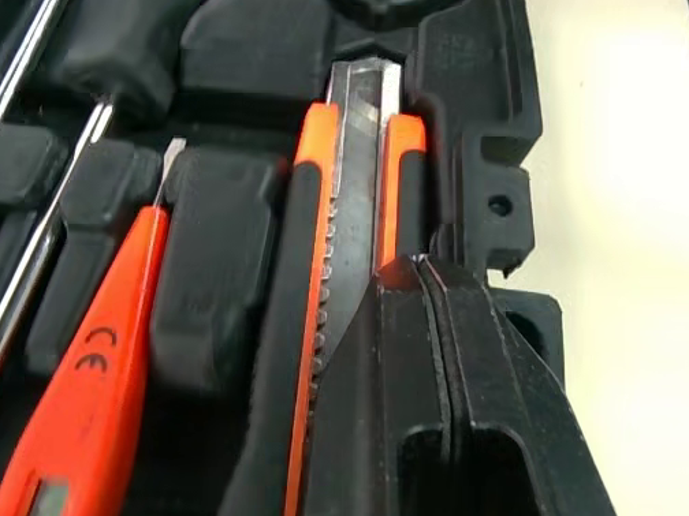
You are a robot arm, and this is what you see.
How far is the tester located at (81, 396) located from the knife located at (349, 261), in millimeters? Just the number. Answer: 52
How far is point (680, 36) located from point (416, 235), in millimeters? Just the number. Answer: 124
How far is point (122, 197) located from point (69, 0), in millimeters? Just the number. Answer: 73
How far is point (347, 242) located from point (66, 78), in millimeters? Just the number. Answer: 78
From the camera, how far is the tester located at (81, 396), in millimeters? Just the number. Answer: 92
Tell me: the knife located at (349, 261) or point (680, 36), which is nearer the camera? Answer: knife located at (349, 261)
